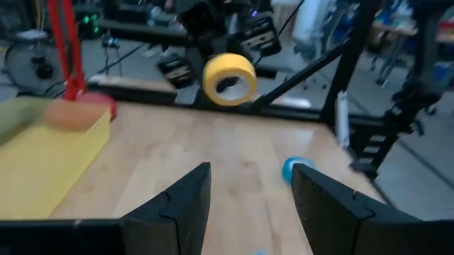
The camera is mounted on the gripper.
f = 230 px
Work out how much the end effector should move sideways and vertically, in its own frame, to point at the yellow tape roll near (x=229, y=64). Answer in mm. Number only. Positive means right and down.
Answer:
[-10, -37]
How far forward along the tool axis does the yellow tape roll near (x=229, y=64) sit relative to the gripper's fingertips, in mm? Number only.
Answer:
163
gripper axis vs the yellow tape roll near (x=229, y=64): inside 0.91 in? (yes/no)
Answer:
No.
